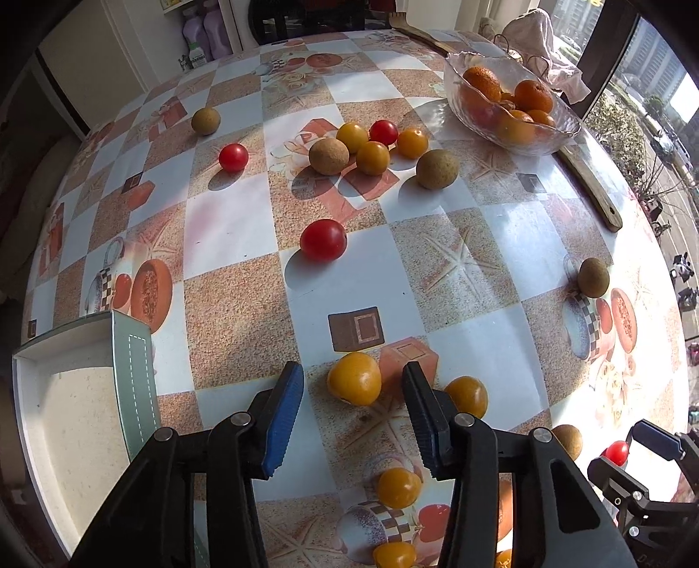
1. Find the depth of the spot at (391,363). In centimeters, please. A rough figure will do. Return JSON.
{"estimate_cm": 13}
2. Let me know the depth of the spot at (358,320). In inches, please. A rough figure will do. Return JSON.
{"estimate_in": 5}
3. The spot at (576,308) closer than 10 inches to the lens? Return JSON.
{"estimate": true}
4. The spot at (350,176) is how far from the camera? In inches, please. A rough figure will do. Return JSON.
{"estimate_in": 6}
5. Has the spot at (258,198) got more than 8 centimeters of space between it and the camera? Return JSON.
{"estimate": true}
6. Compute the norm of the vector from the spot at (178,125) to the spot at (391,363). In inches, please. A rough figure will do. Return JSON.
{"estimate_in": 12}
